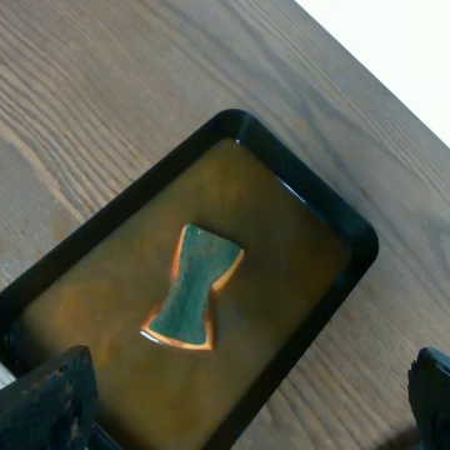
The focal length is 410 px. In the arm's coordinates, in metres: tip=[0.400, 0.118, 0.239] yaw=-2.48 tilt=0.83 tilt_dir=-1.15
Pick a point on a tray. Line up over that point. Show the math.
Tray: at (234, 125)
Going straight down, the gripper lands at: (171, 371)
Gap right in the image ≈ 0.042 m
Gap up in the image ≈ 0.220 m
Image right, in the arm's axes = (cos(yaw), sin(yaw)) = (cos(-2.48), sin(-2.48)) = (-0.789, -0.614)
Image up, in the arm's axes = (-sin(yaw), cos(yaw)) = (0.614, -0.789)
Move = gap right × image right + gap up × image up = 0.042 × (-0.789, -0.614) + 0.220 × (0.614, -0.789) = (0.102, -0.199) m
New position = tip + move = (0.400, 0.118) + (0.102, -0.199) = (0.502, -0.081) m
Distance to move = √(0.102² + (-0.199)²) = 0.224 m
Lined up before the move (within 0.02 m)? 0.224 ≥ 0.02, so no
